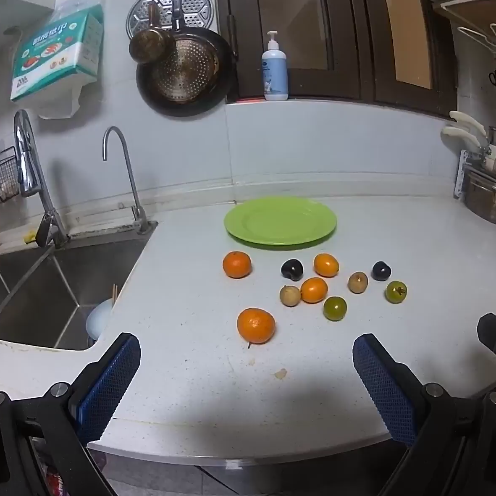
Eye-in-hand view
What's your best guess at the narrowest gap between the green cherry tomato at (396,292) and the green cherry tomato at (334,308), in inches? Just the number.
3
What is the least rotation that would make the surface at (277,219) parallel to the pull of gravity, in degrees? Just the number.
87
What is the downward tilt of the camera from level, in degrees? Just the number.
30
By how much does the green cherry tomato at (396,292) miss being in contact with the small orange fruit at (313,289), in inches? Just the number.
3
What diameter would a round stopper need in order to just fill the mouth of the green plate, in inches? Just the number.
7
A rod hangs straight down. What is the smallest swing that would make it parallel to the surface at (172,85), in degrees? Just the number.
4
